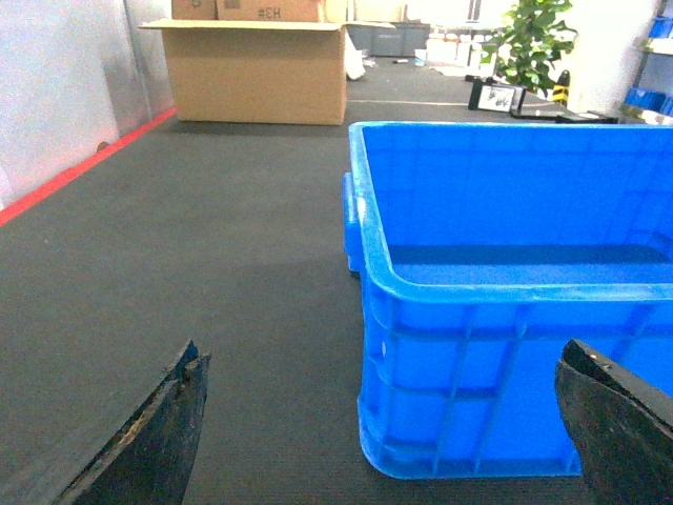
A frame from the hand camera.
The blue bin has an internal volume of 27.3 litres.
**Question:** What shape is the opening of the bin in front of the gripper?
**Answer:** It is a rectangle with rounded corners.

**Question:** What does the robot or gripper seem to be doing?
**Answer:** It seems to be approaching an empty bin, perhaps to grasp it or put something in it.

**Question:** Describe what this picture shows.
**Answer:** An empty blue plastic bin sits on a dark grey surface between two dark gripper fingers, with cardboard boxes and a green plant in the background.

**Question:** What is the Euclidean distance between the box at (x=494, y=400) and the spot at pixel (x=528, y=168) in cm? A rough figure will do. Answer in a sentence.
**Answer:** I get 35 centimeters.

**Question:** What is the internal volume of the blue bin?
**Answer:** 27.3 litres

